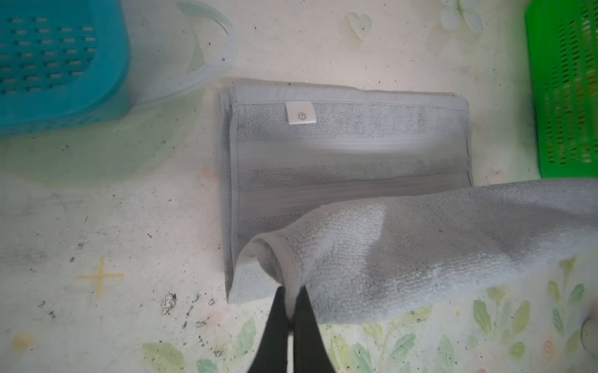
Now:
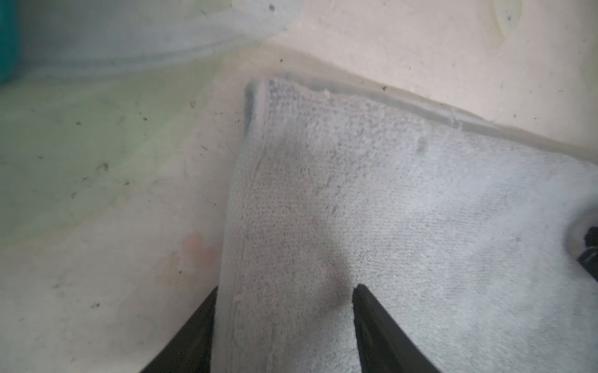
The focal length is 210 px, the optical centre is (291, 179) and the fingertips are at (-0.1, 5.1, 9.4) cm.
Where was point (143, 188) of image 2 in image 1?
[180, 149]
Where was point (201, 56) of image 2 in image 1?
[195, 88]
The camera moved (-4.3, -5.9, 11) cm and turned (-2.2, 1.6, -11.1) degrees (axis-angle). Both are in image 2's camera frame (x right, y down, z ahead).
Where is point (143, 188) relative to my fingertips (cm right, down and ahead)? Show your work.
In image 1: (180, 149)
Lens distortion: small
With the camera's turn undone = (180, 149) rotated by (2.2, -1.6, 11.1) degrees = (180, 118)
Parallax in y = 118 - 188 = -70 px
Pixels from centre = 118 - 179 = -61 px
Depth = (focal length * move down - pixels from centre * move ahead) / parallax = (210 * (-5.9) - (-61) * 11) / (-70) = (-1239 - (-671)) / (-70) = -568 / (-70) = 8.1 cm
Right of the camera = (x - centre x) * depth / focal length = (143 - 291) * 8.1 / 210 = -5.7 cm
Down from the camera = (y - centre y) * depth / focal length = (188 - 179) * 8.1 / 210 = 0.3 cm
From the fingertips = (right, down, depth) - fingertips = (-5.7, 0.3, 8.1) - (-0.1, 5.1, 9.4) = (-5.6, -4.8, -1.3) cm
If I closed now, would that point be between the fingertips? no
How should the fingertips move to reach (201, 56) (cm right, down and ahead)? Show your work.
In image 1: (195, 88)
Lens distortion: small
With the camera's turn undone = (195, 88) rotated by (2.2, -1.6, 11.1) degrees = (207, 59)
Parallax in x = 207 - 201 = 6 px, too small to triangulate
Depth: about 9.3 cm
Right of the camera: about -4.0 cm
Down from the camera: about -5.1 cm
From the fingertips = (right, down, depth) - fingertips = (-4.0, -5.1, 9.3) - (-0.1, 5.1, 9.4) = (-3.9, -10.2, -0.1) cm
If I closed now, would that point be between the fingertips? no
